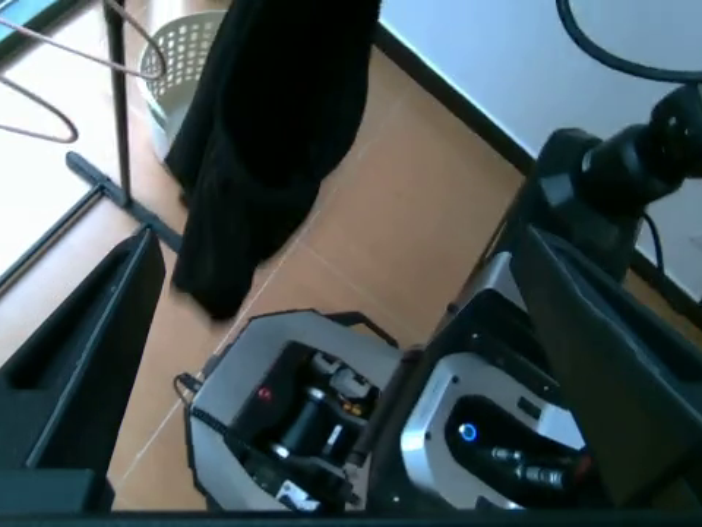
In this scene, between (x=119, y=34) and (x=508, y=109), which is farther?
(x=508, y=109)

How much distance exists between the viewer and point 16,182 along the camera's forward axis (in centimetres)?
113.9

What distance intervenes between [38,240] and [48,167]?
0.20 m

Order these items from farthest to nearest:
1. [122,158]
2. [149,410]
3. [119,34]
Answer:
[149,410], [122,158], [119,34]

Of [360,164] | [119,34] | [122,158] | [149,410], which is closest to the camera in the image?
[119,34]

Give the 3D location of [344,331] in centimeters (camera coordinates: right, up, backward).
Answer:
(-2.0, -16.1, -114.7)

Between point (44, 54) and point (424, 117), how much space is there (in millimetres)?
1225

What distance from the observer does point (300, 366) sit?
3.624ft

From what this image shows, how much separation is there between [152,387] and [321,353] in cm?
44.8

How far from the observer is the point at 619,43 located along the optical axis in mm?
1382

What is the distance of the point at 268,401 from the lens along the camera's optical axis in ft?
3.42

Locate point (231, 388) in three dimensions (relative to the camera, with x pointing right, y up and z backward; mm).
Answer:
(-260, -270, -1013)

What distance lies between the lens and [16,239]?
1111mm

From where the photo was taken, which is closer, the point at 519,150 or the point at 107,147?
the point at 107,147

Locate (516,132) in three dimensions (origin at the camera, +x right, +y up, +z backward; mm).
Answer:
(583, 467, -1764)

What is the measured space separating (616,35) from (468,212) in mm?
650

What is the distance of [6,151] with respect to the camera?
45.02 inches

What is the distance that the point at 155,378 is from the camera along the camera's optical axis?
1.19 m

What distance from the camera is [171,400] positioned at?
46.94 inches

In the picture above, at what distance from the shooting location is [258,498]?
38.89 inches

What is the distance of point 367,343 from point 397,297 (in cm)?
39.4

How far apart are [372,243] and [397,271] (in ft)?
0.39

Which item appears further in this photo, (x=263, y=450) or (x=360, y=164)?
(x=360, y=164)
